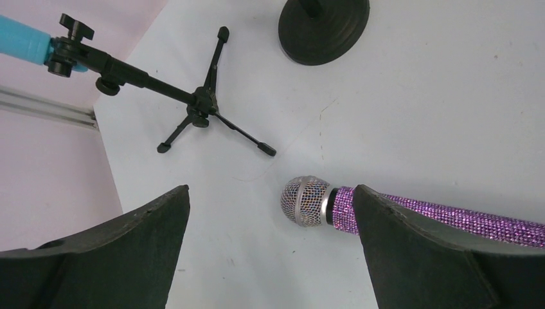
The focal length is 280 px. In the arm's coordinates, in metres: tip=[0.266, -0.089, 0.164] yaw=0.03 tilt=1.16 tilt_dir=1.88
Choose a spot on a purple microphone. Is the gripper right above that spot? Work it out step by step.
Purple microphone: pixel (317, 204)
Going straight down, the gripper lands at: (341, 198)
Offset right in the picture ≈ -0.021 m
Offset up in the picture ≈ -0.004 m
Picture right, in the arm's axes = (cos(yaw), sin(yaw)) = (cos(0.03), sin(0.03)) = (1.000, 0.030)
Picture up, in the arm's axes = (-sin(yaw), cos(yaw)) = (-0.030, 1.000)
Move = offset right × picture right + offset up × picture up = -0.021 × (1.000, 0.030) + (-0.004) × (-0.030, 1.000) = (-0.021, -0.005) m
New position = tip + move = (0.266, -0.089) + (-0.021, -0.005) = (0.245, -0.094) m
Length of the move = √((-0.021)² + (-0.005)²) = 0.022 m
Lined up (within 0.02 m)? 0.022 ≥ 0.02, so no
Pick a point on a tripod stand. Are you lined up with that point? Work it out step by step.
Tripod stand: pixel (72, 54)
Going straight down, the gripper lands at: (341, 198)
Offset right in the picture ≈ -0.185 m
Offset up in the picture ≈ 0.125 m
Picture right, in the arm's axes = (cos(yaw), sin(yaw)) = (cos(0.03), sin(0.03)) = (1.000, 0.030)
Picture up, in the arm's axes = (-sin(yaw), cos(yaw)) = (-0.030, 1.000)
Move = offset right × picture right + offset up × picture up = -0.185 × (1.000, 0.030) + 0.125 × (-0.030, 1.000) = (-0.189, 0.119) m
New position = tip + move = (0.266, -0.089) + (-0.189, 0.119) = (0.077, 0.030) m
Length of the move = √((-0.189)² + 0.119²) = 0.223 m
Lined up (within 0.02 m)? 0.223 ≥ 0.02, so no
